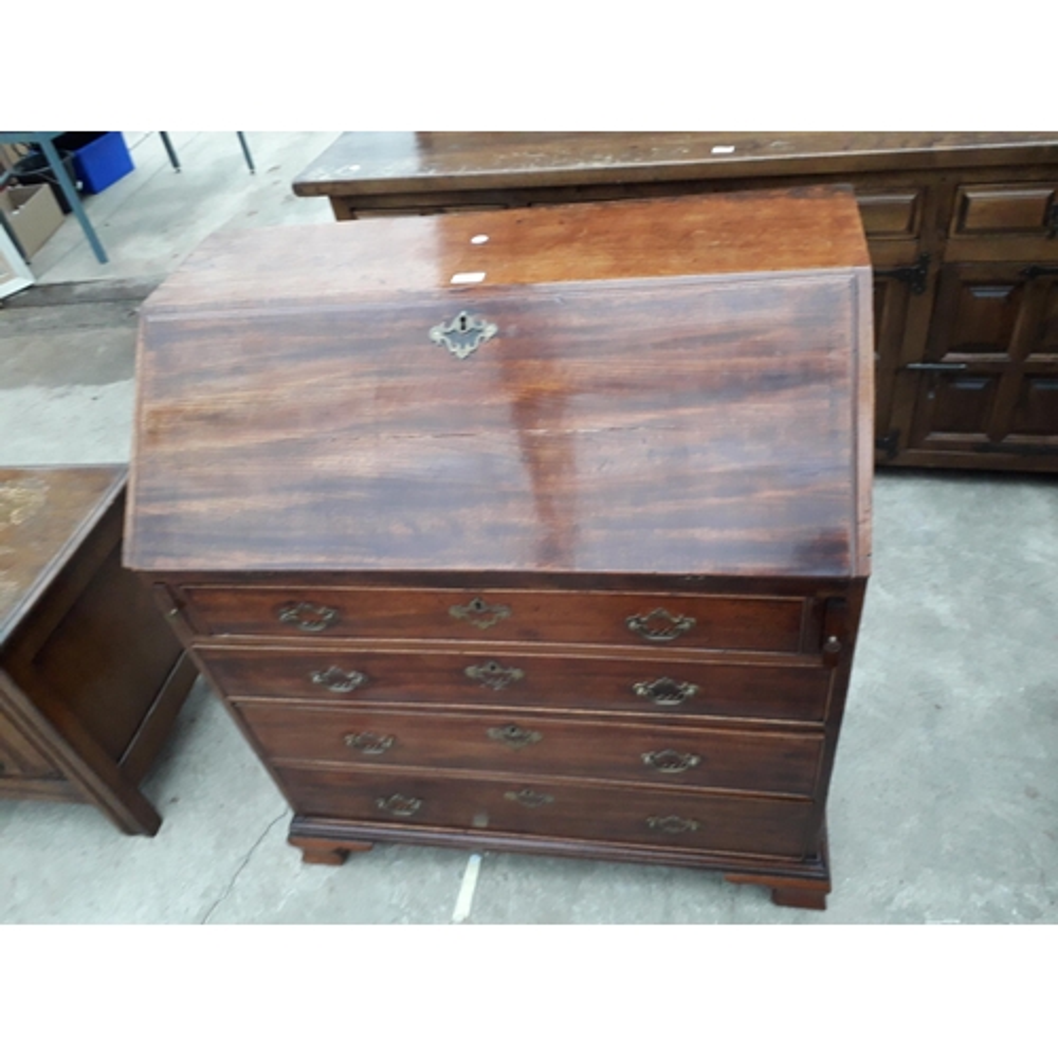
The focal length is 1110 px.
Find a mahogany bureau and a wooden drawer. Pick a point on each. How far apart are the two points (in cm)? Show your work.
Mahogany bureau: at (525, 519), depth ≈ 137.2 cm
Wooden drawer: at (521, 680), depth ≈ 153.5 cm
Gap across the image ≈ 22.1 cm
Depth gap = 153.5 − 137.2 = 16.3 cm
Total distance = √(gap across the image² + depth gap²) = √(22.1² + 16.3²) = 27.5 cm
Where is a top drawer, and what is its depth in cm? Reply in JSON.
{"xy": [500, 616], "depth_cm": 144.6}
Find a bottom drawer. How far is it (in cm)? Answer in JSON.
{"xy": [555, 811], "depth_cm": 177.4}
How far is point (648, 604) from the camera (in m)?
1.390
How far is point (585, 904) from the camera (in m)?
1.870
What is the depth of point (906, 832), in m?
1.900
